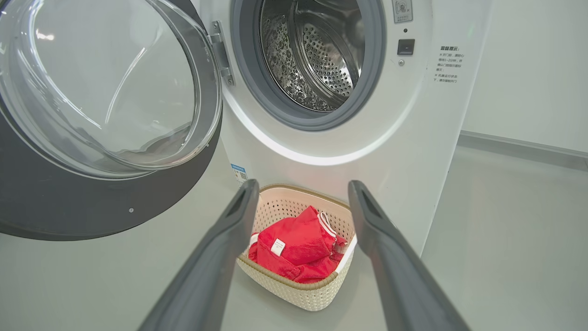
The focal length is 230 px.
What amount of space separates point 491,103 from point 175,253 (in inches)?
46.31

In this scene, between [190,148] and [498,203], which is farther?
[498,203]

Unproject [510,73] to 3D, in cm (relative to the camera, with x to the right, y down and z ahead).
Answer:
(71.0, -30.2, 74.9)

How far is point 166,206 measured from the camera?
1.408 ft

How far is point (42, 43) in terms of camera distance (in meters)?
0.269

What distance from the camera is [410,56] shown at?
357 mm

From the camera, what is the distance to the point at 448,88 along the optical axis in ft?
1.103

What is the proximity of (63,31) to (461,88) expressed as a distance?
1.760 ft

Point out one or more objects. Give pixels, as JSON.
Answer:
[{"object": "drum", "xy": [318, 54]}]

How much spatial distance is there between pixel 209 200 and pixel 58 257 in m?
0.510

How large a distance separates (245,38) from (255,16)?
1.82 inches

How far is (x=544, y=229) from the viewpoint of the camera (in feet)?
1.878

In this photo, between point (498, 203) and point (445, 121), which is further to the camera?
point (498, 203)

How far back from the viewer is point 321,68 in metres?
0.485

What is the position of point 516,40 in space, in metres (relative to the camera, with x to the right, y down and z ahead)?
(0.687, -0.386, 0.701)

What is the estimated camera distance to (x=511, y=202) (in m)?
0.669

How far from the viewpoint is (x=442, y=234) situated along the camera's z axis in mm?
610

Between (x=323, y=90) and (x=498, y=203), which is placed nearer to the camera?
(x=323, y=90)
